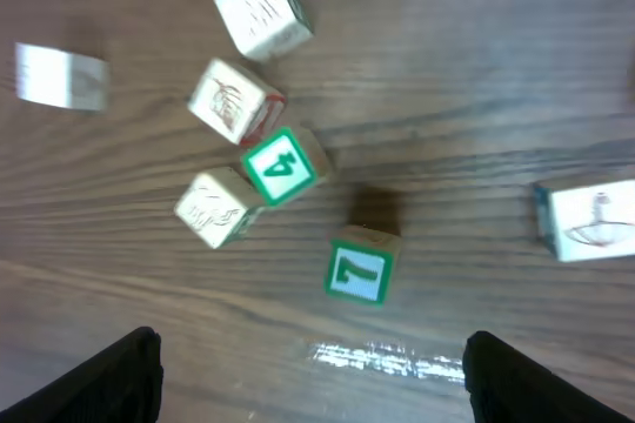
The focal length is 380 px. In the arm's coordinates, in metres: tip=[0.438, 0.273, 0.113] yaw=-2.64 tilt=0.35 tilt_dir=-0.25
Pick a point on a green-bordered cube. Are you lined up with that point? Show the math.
Green-bordered cube: at (366, 248)
Going straight down, the gripper lands at: (370, 253)
Offset right in the image ≈ -0.002 m
Offset up in the image ≈ 0.002 m
Image right, in the arm's axes = (cos(yaw), sin(yaw)) = (cos(-2.64), sin(-2.64)) = (-0.877, -0.481)
Image up, in the arm's axes = (-sin(yaw), cos(yaw)) = (0.481, -0.877)
Move = offset right × image right + offset up × image up = -0.002 × (-0.877, -0.481) + 0.002 × (0.481, -0.877) = (0.003, -0.001) m
Target = tip + move = (0.438, 0.273) + (0.003, -0.001) = (0.441, 0.272) m
Distance to move = √(0.003² + (-0.001)²) = 0.003 m
Lined up (within 0.02 m)? 0.003 < 0.02, so yes
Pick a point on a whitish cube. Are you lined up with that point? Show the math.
Whitish cube: at (220, 207)
Going straight down, the gripper lands at: (370, 253)
Offset right in the image ≈ -0.076 m
Offset up in the image ≈ 0.017 m
Image right, in the arm's axes = (cos(yaw), sin(yaw)) = (cos(-2.64), sin(-2.64)) = (-0.877, -0.481)
Image up, in the arm's axes = (-sin(yaw), cos(yaw)) = (0.481, -0.877)
Move = offset right × image right + offset up × image up = -0.076 × (-0.877, -0.481) + 0.017 × (0.481, -0.877) = (0.075, 0.022) m
Target = tip + move = (0.438, 0.273) + (0.075, 0.022) = (0.513, 0.295) m
Distance to move = √(0.075² + 0.022²) = 0.078 m
Lined up (within 0.02 m)? 0.078 ≥ 0.02, so no
